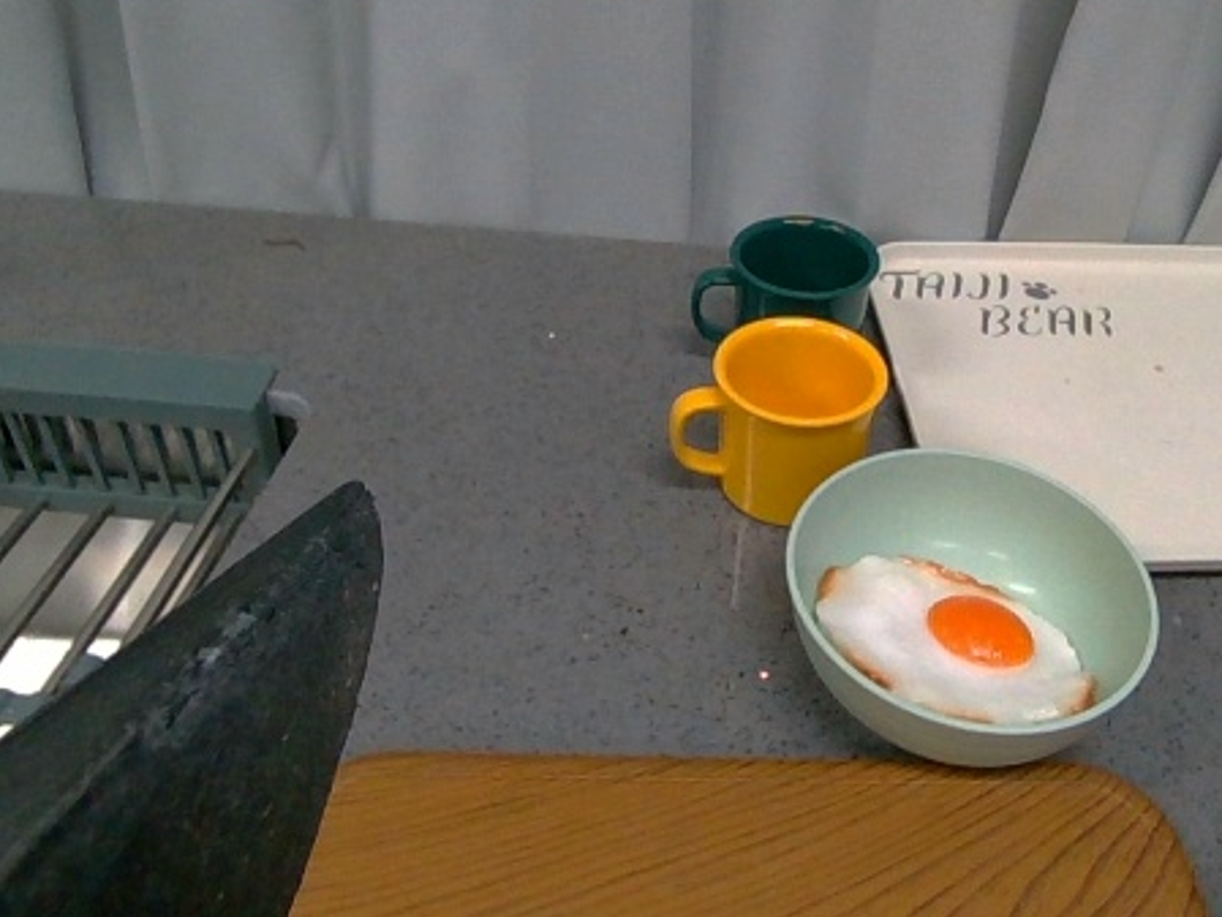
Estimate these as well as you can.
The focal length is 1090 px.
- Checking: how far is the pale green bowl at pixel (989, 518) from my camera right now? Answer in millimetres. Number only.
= 443
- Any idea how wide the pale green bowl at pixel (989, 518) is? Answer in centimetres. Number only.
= 13.3
